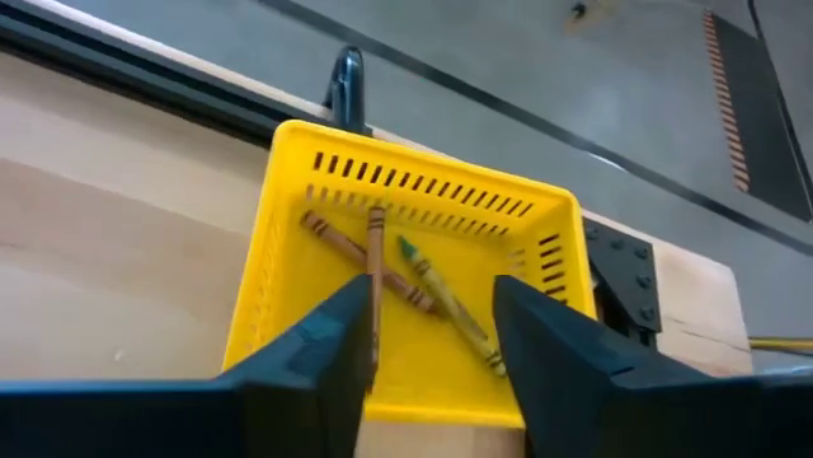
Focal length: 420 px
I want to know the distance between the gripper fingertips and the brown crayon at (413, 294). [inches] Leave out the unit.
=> 4.5
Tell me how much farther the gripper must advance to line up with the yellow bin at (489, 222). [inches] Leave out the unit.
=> 4.8
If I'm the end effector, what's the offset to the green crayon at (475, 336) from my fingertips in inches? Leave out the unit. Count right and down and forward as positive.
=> (+1.0, +3.0, +3.6)
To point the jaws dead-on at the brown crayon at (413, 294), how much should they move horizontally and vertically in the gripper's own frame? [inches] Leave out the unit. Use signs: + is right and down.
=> (-0.3, +2.2)
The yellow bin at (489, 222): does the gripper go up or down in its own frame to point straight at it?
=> down
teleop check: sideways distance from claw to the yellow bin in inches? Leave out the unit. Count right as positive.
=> +1.4
